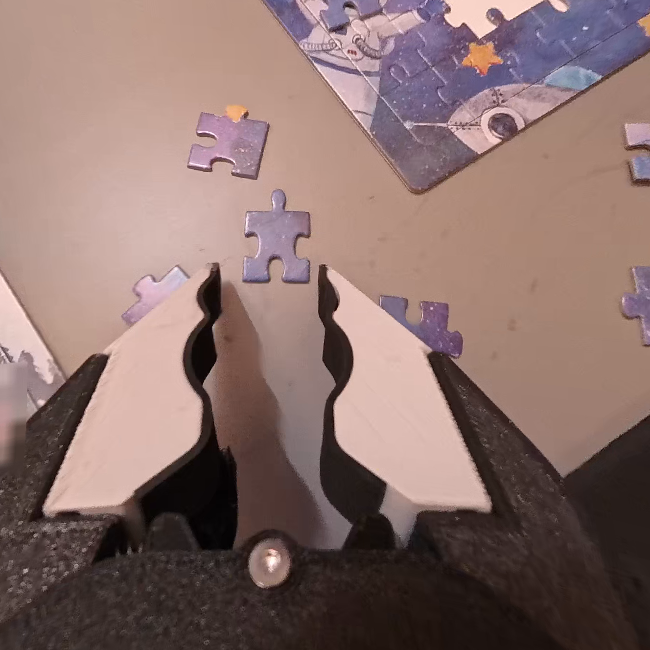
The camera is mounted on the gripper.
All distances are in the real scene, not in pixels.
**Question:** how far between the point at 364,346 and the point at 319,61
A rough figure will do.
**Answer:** 15 centimeters

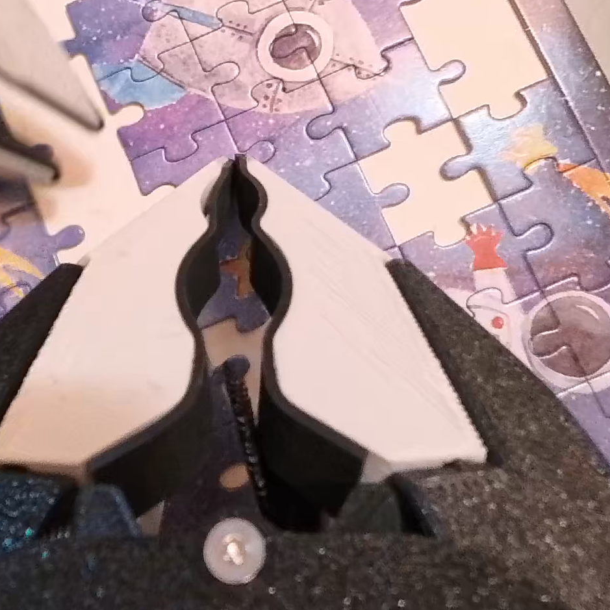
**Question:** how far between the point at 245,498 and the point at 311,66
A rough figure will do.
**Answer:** 13 centimeters

